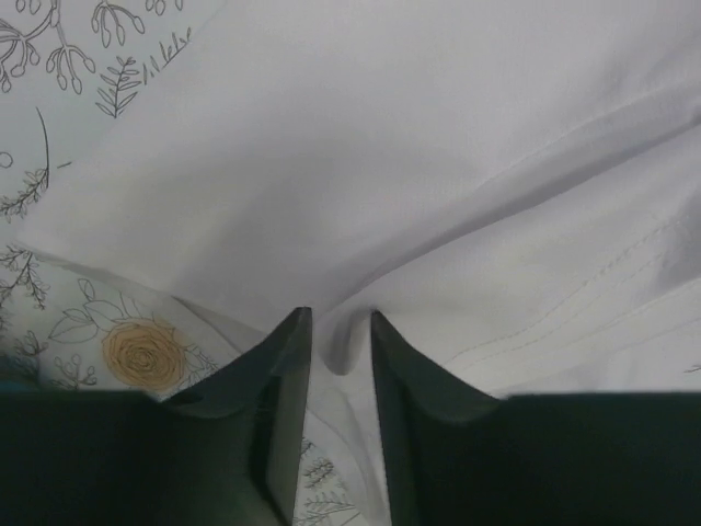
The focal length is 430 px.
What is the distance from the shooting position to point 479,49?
0.139 m

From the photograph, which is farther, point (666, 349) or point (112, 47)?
point (666, 349)

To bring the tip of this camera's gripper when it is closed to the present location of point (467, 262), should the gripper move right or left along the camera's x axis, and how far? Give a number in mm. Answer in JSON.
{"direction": "right", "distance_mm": 49}

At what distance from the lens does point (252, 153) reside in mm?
157

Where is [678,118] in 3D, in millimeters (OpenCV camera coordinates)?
(112, -49, 142)

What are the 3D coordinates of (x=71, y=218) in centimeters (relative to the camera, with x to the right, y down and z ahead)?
(-11.0, -2.0, 17.3)

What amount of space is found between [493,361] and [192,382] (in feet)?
0.447

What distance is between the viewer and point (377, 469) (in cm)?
21.0

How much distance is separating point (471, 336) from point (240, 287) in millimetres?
97

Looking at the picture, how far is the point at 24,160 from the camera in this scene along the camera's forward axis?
165 mm

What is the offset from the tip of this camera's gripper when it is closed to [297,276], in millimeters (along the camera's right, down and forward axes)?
(-16, -14, 23)

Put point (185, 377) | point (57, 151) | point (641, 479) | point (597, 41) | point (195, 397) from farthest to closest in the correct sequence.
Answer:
1. point (185, 377)
2. point (57, 151)
3. point (597, 41)
4. point (195, 397)
5. point (641, 479)

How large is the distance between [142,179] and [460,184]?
120 millimetres

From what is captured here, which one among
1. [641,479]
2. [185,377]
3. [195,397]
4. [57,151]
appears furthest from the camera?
[185,377]

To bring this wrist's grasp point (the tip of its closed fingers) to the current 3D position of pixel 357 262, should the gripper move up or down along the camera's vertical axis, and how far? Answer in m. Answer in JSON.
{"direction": "up", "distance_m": 0.020}

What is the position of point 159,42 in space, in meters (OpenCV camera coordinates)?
(-0.063, -0.077, 0.146)

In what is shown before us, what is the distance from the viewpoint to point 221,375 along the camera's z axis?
3.47 inches

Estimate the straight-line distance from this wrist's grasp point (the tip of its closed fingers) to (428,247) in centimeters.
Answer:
4.7

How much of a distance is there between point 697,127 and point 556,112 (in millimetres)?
47

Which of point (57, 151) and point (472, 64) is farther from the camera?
point (57, 151)

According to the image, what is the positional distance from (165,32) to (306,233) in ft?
0.277

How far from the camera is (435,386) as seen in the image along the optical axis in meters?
0.082

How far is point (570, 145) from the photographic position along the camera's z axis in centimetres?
14.7

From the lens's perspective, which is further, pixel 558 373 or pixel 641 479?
pixel 558 373

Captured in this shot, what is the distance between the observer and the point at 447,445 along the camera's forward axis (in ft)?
0.153

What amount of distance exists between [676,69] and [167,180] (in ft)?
0.586

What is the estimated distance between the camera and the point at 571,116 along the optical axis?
0.143 m
